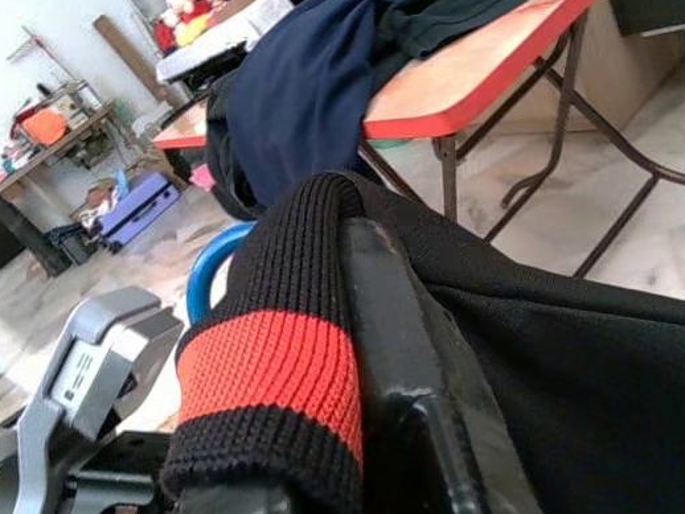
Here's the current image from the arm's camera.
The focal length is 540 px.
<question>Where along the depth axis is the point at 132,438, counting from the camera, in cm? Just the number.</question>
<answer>20.3</answer>
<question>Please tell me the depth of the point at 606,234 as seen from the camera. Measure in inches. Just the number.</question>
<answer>43.6</answer>
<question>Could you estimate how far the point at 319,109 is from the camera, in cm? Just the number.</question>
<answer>44.7</answer>
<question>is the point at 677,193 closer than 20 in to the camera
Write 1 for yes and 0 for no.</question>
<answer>0</answer>
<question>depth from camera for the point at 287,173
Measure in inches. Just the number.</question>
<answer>19.4</answer>
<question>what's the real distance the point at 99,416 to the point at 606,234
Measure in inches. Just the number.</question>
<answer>44.2</answer>
